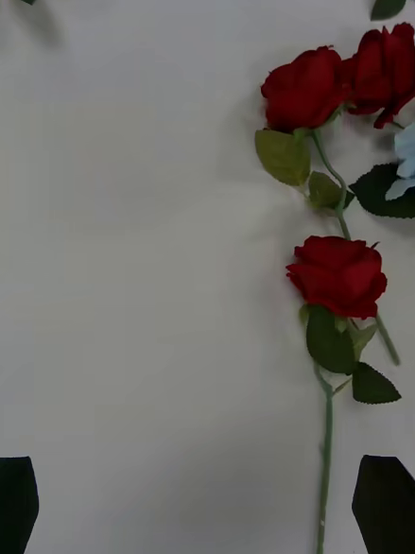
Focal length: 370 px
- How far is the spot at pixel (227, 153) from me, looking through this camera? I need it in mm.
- The spot at pixel (227, 153) sits about 356 millimetres away.
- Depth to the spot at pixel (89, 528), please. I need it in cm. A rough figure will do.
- Roughly 28 centimetres from the viewpoint.
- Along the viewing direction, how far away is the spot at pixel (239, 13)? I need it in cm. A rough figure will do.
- Approximately 38 centimetres.
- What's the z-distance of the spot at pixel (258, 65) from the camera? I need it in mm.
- Roughly 380 millimetres from the viewpoint.
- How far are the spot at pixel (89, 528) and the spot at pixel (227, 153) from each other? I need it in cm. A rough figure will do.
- 34 centimetres
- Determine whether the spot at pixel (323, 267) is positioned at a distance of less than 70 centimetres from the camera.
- yes
